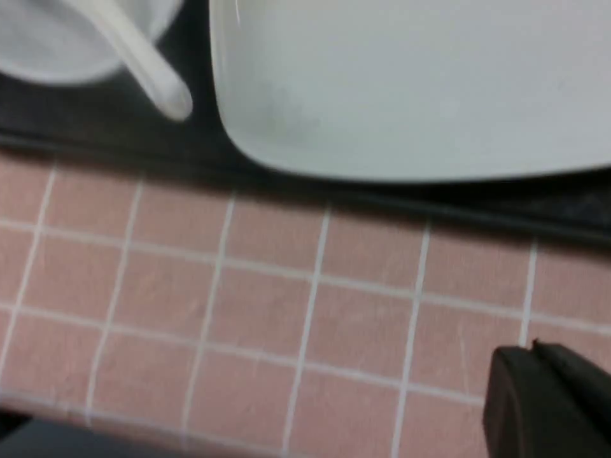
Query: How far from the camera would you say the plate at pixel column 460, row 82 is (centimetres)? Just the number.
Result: 29
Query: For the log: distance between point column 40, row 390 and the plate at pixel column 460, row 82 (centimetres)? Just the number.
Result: 26
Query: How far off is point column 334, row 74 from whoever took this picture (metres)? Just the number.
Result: 0.30
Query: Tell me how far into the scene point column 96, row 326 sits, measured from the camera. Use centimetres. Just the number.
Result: 30
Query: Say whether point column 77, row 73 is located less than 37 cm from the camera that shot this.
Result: Yes
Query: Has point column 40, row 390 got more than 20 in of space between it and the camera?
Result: No
